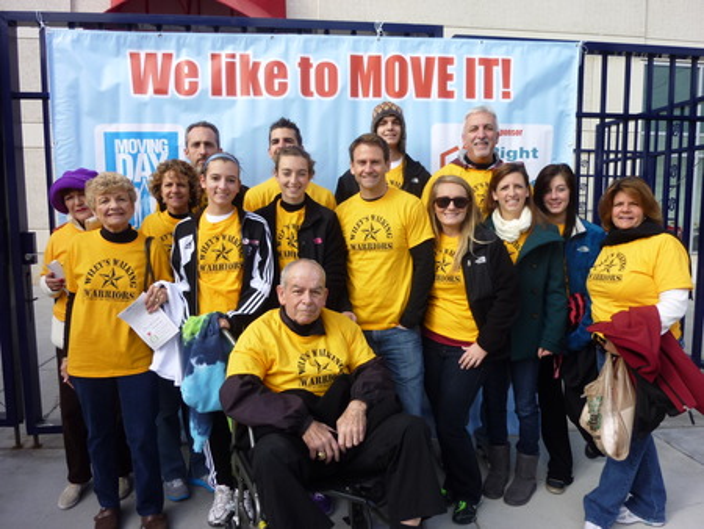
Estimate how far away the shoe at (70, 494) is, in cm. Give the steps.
Edge pixels: (58, 507), (87, 484)
Actual size across the line of sight ≈ 19.0 cm
Size in pixels = √((87 - 58)² + (507 - 484)²) = 37 px
Focal length ≈ 510 px
Distance = focal length · actual size / size in pixels = 510 · 19.0 / 37 = 261.9 cm
